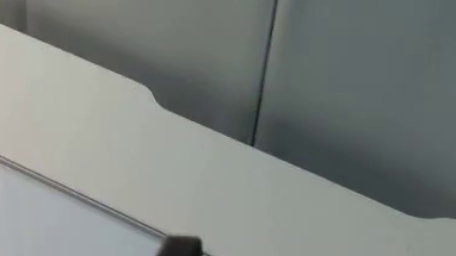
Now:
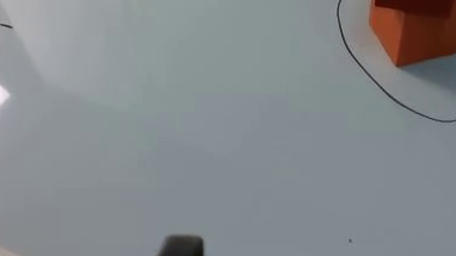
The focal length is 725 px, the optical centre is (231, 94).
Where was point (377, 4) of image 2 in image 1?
out of view
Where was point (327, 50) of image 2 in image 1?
out of view
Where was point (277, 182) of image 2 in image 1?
out of view
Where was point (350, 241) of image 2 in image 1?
out of view
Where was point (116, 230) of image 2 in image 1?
out of view
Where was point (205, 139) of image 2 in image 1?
out of view
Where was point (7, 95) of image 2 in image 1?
out of view
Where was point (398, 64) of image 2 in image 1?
out of view
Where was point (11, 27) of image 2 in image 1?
out of view
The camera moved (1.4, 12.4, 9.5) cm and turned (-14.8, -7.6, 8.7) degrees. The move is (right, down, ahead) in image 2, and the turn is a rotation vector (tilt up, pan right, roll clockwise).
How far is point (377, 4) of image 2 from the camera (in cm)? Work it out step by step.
In image 1: out of view, so can't triangulate
Depth ~ 47.6 cm
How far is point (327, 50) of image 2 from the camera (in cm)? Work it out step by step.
In image 1: out of view, so can't triangulate
Depth ~ 52.4 cm
